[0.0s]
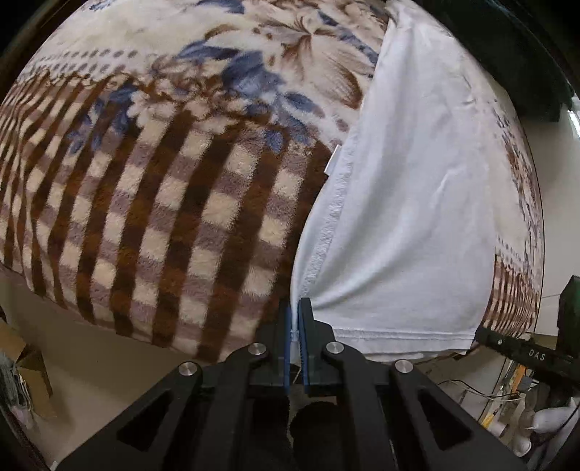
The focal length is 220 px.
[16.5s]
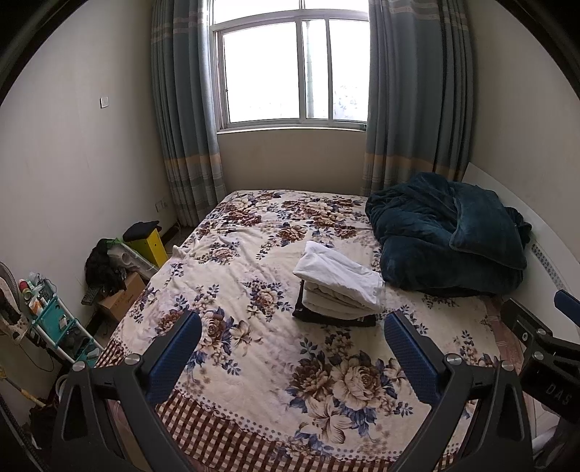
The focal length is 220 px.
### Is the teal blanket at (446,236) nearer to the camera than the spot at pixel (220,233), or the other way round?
The teal blanket at (446,236)

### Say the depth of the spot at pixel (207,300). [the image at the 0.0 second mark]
Approx. 111 mm

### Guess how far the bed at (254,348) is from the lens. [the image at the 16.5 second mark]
Approx. 751 mm

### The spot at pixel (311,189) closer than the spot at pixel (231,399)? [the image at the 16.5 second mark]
No

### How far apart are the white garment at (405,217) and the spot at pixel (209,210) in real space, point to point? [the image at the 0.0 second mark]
Approx. 126 mm

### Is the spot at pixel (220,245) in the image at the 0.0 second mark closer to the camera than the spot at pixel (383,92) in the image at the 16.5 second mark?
Yes

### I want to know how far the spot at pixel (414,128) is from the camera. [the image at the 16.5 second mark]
Approx. 1355 mm

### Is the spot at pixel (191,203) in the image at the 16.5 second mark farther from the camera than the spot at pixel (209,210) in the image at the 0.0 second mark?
Yes

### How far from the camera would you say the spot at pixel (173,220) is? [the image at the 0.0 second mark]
Approx. 104 mm

